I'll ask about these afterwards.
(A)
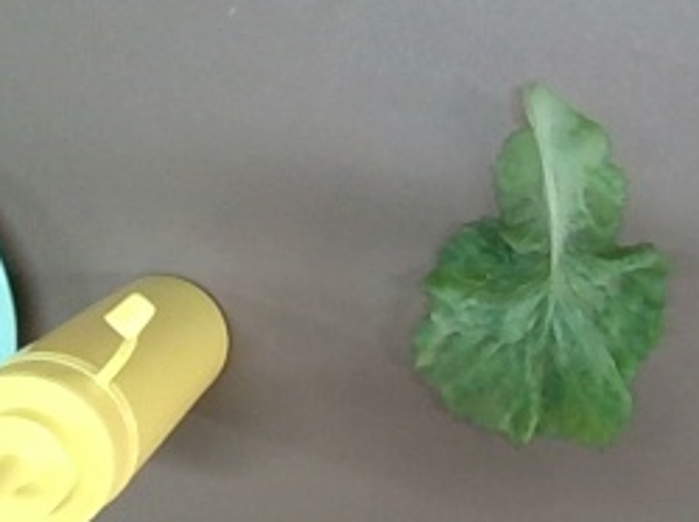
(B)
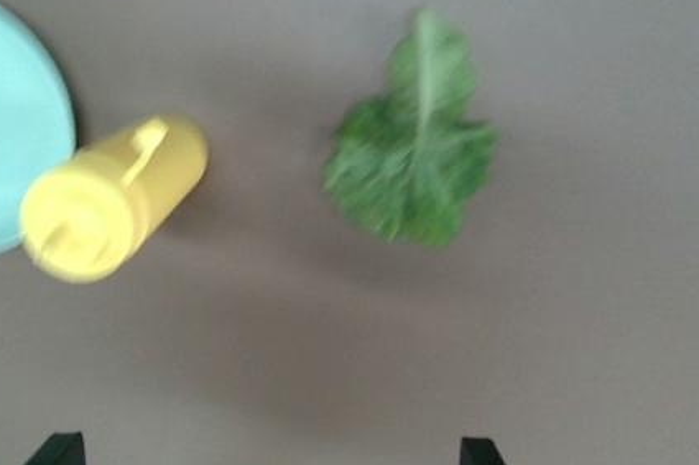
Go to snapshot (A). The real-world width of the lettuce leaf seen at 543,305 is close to 110 mm.
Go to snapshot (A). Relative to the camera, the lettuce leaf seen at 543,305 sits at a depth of 510 mm.
